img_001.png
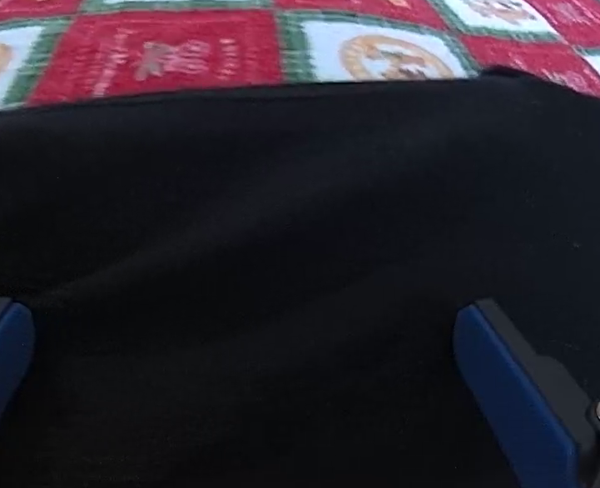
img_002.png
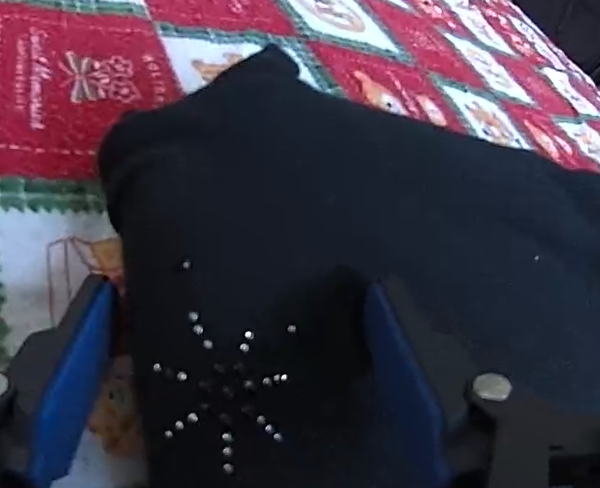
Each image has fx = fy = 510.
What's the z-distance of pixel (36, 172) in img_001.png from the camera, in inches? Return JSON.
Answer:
{"answer_in": 4.6}
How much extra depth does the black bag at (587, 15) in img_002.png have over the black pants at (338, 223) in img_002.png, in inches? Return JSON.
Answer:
{"answer_in": 66.4}
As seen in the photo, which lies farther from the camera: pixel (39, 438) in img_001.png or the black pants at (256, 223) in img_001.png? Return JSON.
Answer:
{"answer": "black pants at (256, 223) in img_001.png"}
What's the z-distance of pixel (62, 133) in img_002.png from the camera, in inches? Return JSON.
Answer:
{"answer_in": 5.6}
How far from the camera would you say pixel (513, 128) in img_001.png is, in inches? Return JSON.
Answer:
{"answer_in": 6.0}
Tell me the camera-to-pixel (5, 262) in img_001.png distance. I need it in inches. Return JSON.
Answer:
{"answer_in": 4.2}
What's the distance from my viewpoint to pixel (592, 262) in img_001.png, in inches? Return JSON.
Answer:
{"answer_in": 5.2}
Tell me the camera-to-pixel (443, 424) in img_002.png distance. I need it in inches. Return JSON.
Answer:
{"answer_in": 2.9}
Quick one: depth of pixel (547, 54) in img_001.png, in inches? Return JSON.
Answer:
{"answer_in": 9.6}
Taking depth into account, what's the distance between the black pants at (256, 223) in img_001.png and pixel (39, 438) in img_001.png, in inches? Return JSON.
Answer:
{"answer_in": 2.8}
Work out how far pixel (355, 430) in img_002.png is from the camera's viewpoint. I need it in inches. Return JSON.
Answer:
{"answer_in": 4.4}
